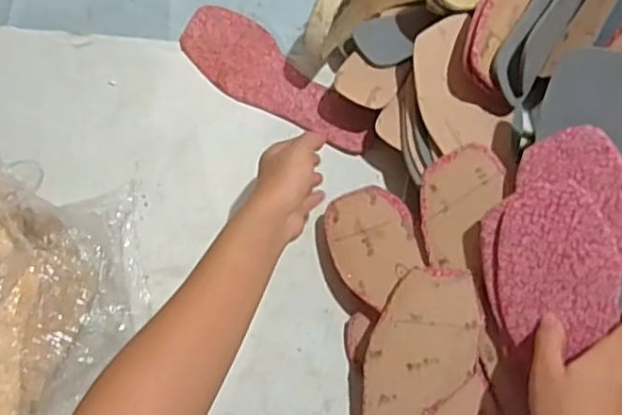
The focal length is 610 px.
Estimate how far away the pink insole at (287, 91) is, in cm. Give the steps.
Edges: (189, 19), (365, 150)
Actual size ~ 23.4 cm
Apparent size = sqrt((365 - 189)**2 + (150 - 19)**2) = 219 px
Distance = focal length * actual size / apparent size = 610 * 23.4 / 219 = 65.2 cm
